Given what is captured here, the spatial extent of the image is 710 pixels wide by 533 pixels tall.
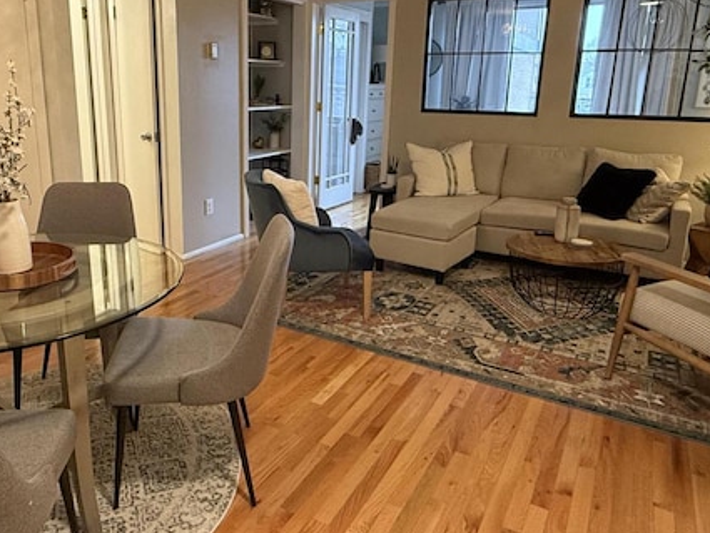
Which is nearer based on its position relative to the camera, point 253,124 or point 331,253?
point 331,253

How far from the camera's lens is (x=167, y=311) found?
11.1 ft

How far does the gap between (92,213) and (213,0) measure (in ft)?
7.99

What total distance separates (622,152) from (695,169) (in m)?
0.50

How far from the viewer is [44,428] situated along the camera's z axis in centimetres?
142

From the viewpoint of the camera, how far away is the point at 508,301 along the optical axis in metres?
3.74

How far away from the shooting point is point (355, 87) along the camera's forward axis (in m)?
6.35

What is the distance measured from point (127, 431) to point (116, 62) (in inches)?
120

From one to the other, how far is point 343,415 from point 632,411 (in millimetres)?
1203

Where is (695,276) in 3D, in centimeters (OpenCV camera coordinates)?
(127, 3, 233)

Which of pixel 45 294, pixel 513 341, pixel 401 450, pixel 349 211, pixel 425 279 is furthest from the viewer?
pixel 349 211

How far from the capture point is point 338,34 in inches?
228

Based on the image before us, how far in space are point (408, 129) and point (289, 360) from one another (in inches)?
121

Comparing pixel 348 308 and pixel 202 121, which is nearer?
pixel 348 308

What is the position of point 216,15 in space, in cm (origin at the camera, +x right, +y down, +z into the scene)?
(-106, -191, 413)

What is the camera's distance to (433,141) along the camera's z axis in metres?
5.21

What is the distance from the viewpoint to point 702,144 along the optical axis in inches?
171

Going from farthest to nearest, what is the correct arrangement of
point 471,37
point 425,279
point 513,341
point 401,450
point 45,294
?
point 471,37 → point 425,279 → point 513,341 → point 401,450 → point 45,294

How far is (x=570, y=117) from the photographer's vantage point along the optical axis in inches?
185

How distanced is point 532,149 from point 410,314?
205cm

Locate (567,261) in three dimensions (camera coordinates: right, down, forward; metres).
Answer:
(1.12, -0.04, 3.22)

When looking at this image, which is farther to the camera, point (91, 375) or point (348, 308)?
point (348, 308)

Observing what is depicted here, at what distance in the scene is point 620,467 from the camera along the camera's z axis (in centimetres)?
225
